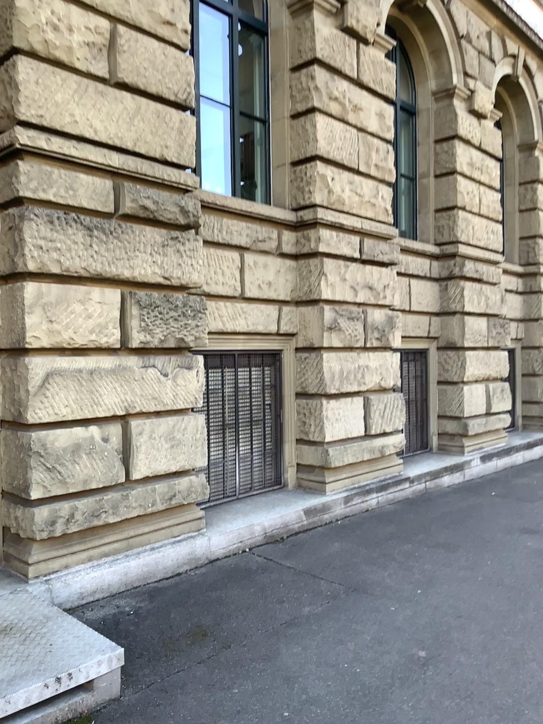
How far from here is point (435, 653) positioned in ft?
11.0

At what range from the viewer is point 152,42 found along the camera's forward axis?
15.9 ft

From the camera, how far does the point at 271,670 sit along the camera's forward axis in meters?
3.19

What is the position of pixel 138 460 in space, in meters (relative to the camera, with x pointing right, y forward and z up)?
(-1.02, 4.62, -0.82)

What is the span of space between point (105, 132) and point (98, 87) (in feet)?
1.09

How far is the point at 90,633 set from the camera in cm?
311

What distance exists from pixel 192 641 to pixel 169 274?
2729mm

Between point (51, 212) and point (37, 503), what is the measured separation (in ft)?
6.55

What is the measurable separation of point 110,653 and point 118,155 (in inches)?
134

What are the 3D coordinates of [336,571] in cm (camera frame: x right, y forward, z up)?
(50, 456, -165)

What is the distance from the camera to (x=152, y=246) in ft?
15.6

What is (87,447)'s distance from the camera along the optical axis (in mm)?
4309

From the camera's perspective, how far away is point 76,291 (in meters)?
4.24

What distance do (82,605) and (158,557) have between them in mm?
729

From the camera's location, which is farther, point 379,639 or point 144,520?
point 144,520

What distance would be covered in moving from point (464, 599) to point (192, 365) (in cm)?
268

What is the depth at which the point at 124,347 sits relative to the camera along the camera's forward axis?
451 cm

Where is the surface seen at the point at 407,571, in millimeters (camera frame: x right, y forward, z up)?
(1038, 4543, -1647)

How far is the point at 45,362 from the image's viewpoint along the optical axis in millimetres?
4098
